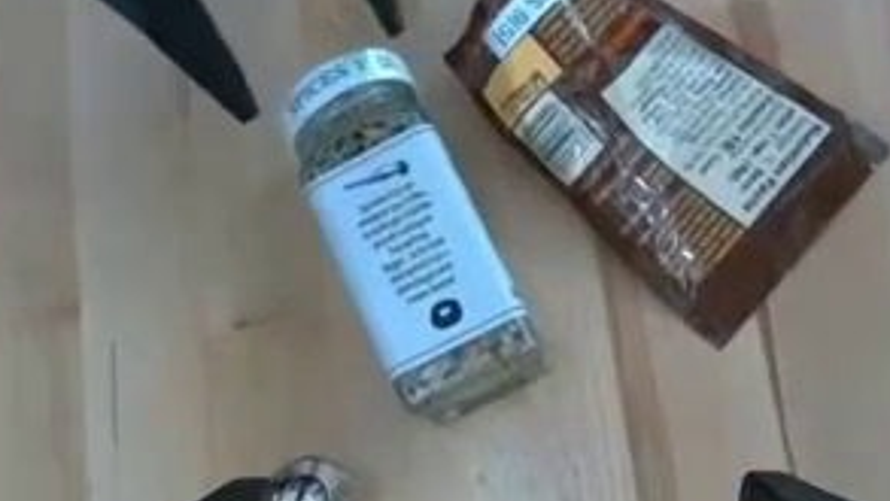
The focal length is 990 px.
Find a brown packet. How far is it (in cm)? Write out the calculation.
Position in the image: (706, 159)
Opposite edges: (578, 204), (719, 33)
Size in the image = √((719 - 578)² + (204 - 33)²) = 222 px
Real size ≈ 7.1 cm
Distance = focal length · real size / size in the image = 990 · 7.1 / 222 = 31.7 cm
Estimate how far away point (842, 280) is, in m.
0.290
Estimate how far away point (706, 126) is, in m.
0.302
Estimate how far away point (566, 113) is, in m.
0.294
